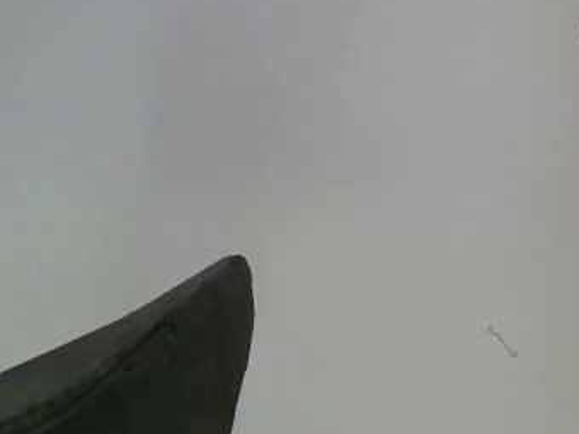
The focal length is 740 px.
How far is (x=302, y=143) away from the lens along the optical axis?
415 millimetres

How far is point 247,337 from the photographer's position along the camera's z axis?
15.3 cm

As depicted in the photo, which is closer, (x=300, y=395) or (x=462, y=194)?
(x=300, y=395)

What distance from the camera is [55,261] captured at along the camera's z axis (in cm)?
39.0

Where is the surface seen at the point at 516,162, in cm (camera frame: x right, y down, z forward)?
(13.4, -3.2, 41.8)

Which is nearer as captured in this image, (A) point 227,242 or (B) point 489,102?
(A) point 227,242

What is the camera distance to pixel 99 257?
1.284ft

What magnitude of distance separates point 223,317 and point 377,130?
0.979 feet

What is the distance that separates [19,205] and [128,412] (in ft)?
1.047

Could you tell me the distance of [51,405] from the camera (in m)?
0.085

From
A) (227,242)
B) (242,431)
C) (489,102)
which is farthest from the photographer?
(489,102)

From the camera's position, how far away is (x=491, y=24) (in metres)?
0.445

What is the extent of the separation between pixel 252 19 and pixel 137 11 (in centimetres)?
6.3

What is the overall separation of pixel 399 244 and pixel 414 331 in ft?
0.157

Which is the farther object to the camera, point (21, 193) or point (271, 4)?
point (271, 4)

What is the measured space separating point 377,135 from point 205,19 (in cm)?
11.8

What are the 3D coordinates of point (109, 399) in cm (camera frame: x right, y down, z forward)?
(-2.0, 2.1, 9.5)

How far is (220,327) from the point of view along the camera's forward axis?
134 mm

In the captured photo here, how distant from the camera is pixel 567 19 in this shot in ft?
1.476

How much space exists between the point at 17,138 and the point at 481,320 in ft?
0.841

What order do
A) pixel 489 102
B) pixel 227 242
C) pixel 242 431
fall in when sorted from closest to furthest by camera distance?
pixel 242 431, pixel 227 242, pixel 489 102

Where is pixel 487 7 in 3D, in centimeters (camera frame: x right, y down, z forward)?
(12.5, -13.4, 44.9)

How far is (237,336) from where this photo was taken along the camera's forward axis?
144mm
